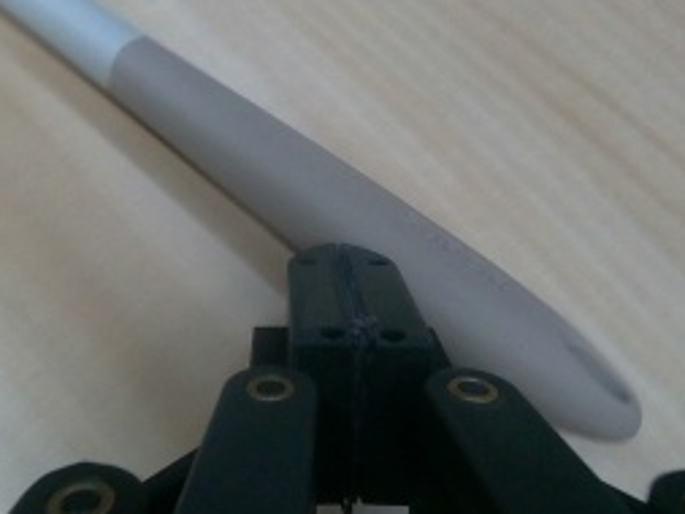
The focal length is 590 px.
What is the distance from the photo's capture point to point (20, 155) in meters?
0.11

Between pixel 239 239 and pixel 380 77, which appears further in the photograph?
pixel 380 77

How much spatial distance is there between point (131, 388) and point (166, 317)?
0.01m

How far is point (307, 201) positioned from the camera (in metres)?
0.10

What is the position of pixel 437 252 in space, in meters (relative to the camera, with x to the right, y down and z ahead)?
(0.015, -0.001, 0.099)

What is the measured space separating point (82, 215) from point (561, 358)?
0.09 meters

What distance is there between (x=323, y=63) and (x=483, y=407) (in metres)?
0.10

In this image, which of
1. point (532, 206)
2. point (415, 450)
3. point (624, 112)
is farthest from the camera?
point (624, 112)

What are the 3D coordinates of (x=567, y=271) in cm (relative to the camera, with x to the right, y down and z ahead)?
(5.0, 0.3, 13.8)

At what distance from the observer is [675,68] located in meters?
0.18

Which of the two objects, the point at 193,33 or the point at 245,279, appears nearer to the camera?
the point at 245,279

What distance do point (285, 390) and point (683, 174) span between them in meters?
0.14

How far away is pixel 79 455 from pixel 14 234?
1.71 inches

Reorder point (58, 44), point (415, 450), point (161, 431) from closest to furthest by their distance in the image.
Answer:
1. point (415, 450)
2. point (161, 431)
3. point (58, 44)

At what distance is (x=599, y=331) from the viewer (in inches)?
5.27

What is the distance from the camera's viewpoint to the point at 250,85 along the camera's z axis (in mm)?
134

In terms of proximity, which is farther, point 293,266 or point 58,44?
point 58,44

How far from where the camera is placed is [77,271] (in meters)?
0.11

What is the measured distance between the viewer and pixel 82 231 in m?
0.11

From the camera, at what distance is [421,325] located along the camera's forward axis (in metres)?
0.08

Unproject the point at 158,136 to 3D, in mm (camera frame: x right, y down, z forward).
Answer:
(-39, -26, 122)

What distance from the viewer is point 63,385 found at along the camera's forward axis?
0.319 ft

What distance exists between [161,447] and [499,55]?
12.8 cm
